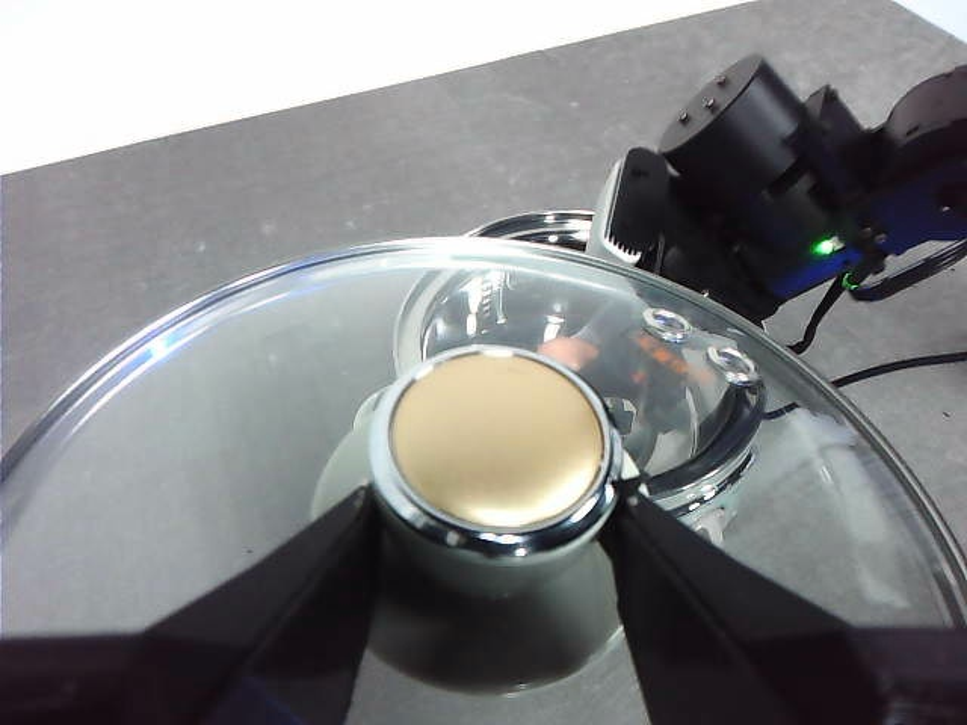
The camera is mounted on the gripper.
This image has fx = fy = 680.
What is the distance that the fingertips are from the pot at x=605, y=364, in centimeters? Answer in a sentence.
The gap is 9.4 centimeters.
